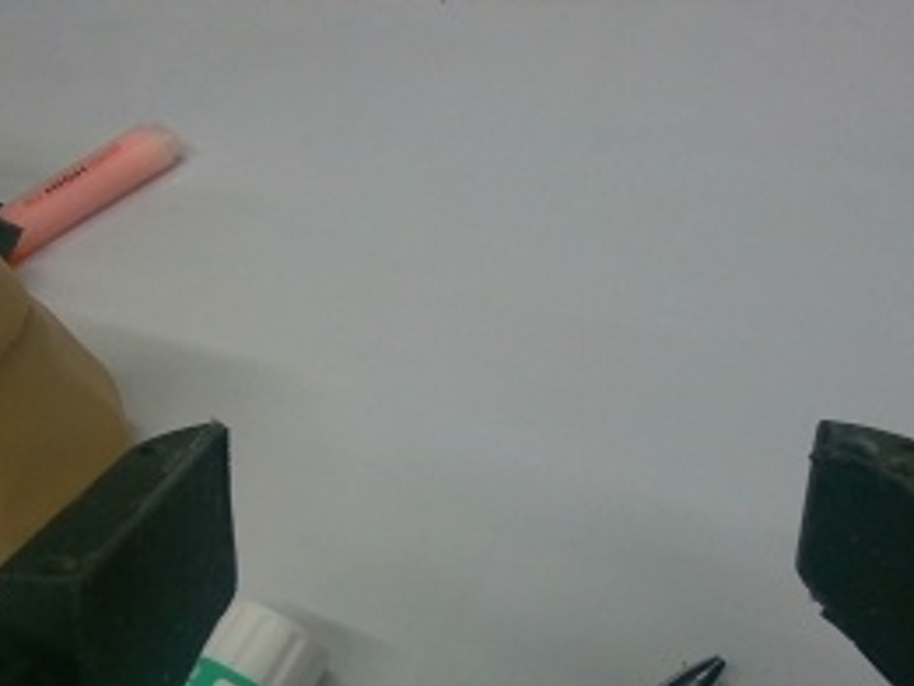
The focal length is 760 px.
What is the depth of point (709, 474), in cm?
18.9
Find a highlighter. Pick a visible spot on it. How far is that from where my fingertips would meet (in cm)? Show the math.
Where the fingertips would meet: pixel (506, 463), depth ≈ 11.2 cm
Highlighter: pixel (120, 166), depth ≈ 31.9 cm
Ahead = object depth - fingertip depth = 31.9 - 11.2 = 20.7 cm
Right of the fingertips ≈ -14.6 cm
Down from the fingertips ≈ -11.3 cm
Total distance = √(ahead² + right² + down²) = √(20.7² + (-14.6)² + (-11.3)²) = 27.7 cm
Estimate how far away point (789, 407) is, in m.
0.197
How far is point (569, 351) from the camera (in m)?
0.223
